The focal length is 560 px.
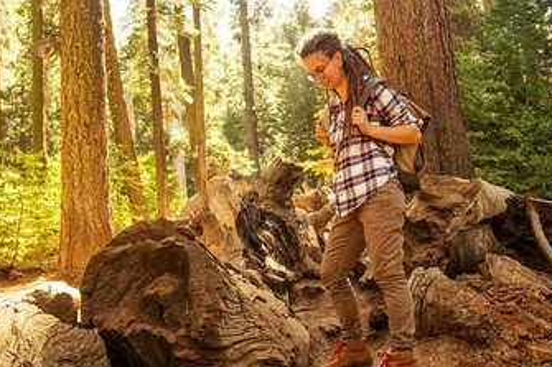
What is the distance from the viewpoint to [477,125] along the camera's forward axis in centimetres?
1245

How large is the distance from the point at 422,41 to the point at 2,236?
841 centimetres

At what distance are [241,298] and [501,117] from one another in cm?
1005

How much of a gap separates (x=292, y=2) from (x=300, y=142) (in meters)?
14.4

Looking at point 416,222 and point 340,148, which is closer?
point 340,148

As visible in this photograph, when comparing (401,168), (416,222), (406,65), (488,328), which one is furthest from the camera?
(406,65)

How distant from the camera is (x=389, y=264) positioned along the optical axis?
3292 millimetres

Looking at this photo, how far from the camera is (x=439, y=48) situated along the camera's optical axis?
691 cm

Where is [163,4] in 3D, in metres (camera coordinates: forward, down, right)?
(17.39, -5.56, -3.49)

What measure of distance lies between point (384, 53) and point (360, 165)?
165 inches

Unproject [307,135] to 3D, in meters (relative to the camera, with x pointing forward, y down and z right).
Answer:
(32.84, -2.77, 1.78)

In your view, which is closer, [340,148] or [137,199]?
[340,148]

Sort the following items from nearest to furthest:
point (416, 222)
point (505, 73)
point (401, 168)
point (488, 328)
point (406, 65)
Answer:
point (401, 168) → point (488, 328) → point (416, 222) → point (406, 65) → point (505, 73)

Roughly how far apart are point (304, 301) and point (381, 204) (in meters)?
3.67

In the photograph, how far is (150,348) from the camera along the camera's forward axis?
3972mm

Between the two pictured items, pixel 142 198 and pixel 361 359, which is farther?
pixel 142 198

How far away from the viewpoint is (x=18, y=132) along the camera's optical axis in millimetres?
37991

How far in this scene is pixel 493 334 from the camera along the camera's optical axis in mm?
4287

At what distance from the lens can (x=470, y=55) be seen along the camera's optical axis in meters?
14.5

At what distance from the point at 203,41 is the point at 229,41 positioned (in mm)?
12170

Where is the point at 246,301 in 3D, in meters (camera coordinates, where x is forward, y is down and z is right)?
(4.21, 0.90, -0.23)

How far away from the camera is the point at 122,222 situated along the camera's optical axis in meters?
12.6

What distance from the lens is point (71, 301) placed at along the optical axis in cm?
447
